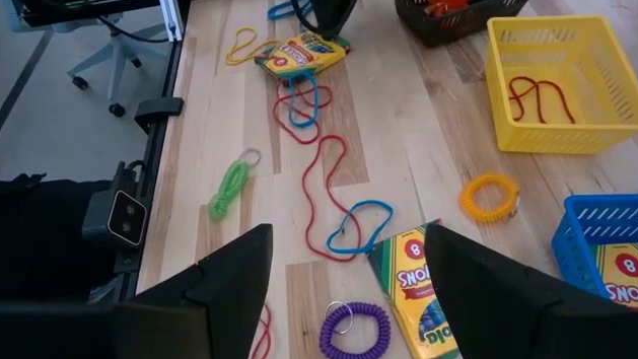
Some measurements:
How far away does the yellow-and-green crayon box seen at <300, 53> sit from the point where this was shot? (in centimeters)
43.2 centimeters
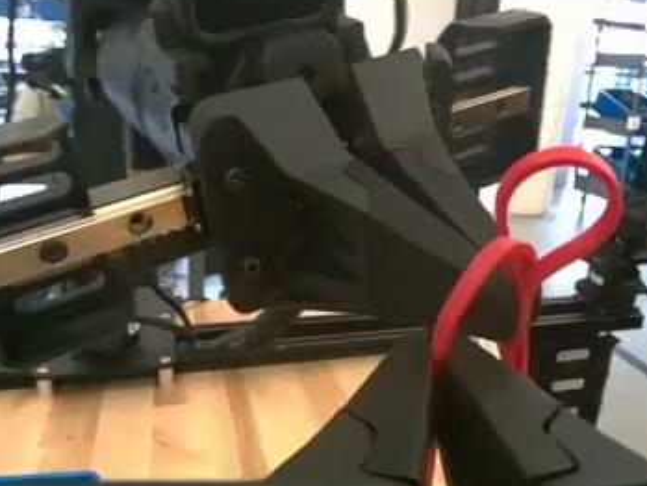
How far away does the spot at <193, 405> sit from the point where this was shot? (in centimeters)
56.7 centimeters
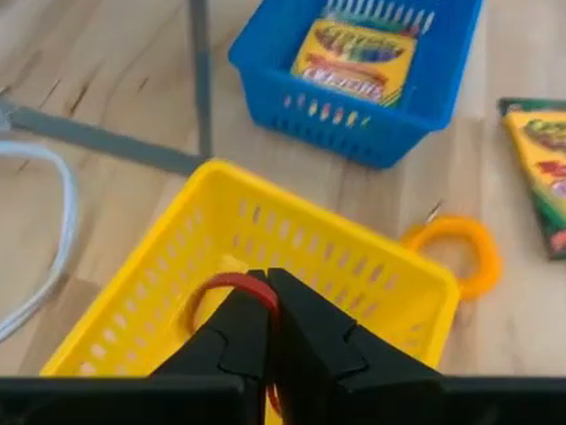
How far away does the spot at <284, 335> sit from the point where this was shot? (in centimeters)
8.4 centimeters
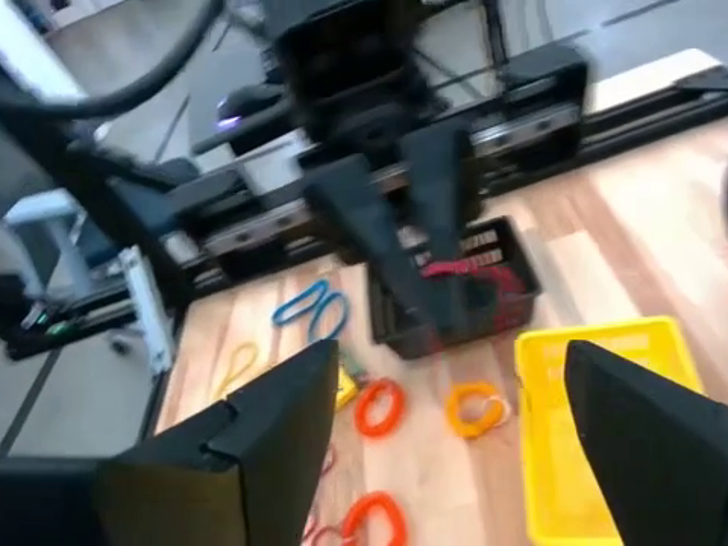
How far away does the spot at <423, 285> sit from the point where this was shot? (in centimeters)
17.5 centimeters
